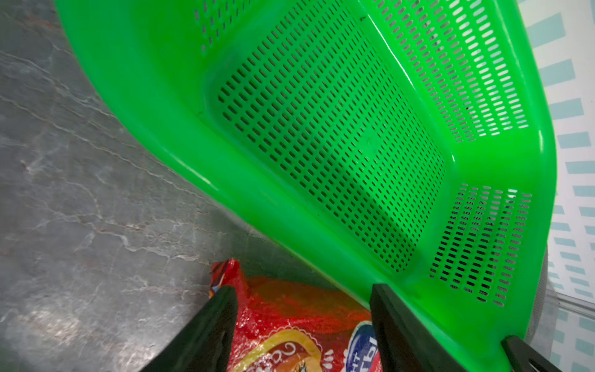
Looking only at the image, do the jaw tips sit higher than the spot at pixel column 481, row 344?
yes

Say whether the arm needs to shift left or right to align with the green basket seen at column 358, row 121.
right

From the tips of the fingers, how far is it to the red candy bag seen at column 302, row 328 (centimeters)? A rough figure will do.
approximately 7 cm

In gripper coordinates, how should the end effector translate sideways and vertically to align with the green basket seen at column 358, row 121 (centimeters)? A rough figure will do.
6 cm to the right; 4 cm up

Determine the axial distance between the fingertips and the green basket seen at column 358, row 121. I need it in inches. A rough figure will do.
approximately 6 in

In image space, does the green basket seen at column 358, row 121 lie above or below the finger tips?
above

